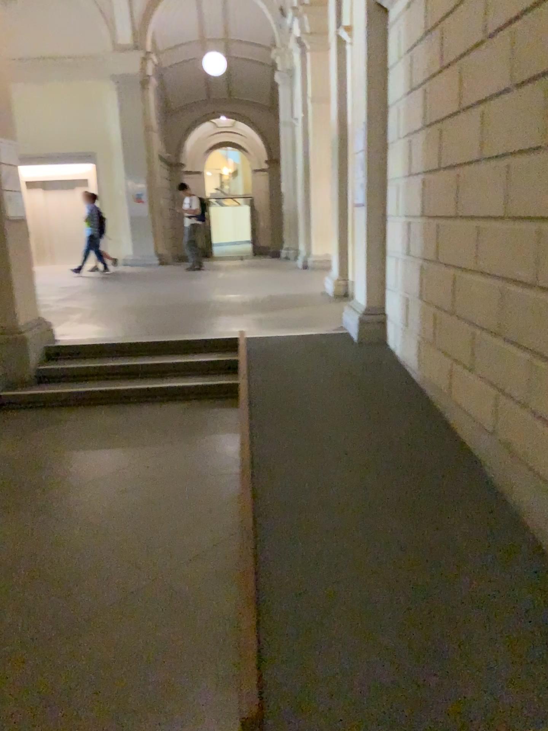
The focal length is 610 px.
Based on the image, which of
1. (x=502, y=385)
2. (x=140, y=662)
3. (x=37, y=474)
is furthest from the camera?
(x=37, y=474)

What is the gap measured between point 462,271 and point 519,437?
1.05 meters

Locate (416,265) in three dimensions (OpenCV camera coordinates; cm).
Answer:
(100, -64, 422)

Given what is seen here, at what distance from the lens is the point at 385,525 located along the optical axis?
9.12 feet

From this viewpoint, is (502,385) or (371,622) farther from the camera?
(502,385)

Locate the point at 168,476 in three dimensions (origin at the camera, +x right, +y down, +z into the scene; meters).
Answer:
(-0.63, 0.72, 3.66)

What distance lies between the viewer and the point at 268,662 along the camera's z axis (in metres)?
2.06

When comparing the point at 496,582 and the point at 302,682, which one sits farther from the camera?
the point at 496,582

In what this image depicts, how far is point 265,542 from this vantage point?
2.69m

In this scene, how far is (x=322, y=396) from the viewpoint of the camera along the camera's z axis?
13.9 ft

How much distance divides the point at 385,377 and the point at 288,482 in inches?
64.9

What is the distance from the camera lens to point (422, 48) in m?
3.94

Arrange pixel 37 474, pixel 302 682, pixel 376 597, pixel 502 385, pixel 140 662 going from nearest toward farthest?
pixel 302 682 → pixel 140 662 → pixel 376 597 → pixel 502 385 → pixel 37 474

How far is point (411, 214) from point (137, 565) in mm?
2974

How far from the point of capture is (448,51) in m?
3.45

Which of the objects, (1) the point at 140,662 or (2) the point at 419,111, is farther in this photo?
(2) the point at 419,111

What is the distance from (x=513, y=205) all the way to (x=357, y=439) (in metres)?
1.57

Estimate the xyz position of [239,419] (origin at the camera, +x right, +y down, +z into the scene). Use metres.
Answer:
(-0.20, 0.38, 3.73)

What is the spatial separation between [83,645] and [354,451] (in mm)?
1764

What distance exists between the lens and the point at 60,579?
266 centimetres

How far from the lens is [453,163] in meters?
3.43

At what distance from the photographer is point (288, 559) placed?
2.57 meters

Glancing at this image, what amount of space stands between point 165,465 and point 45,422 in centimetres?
136
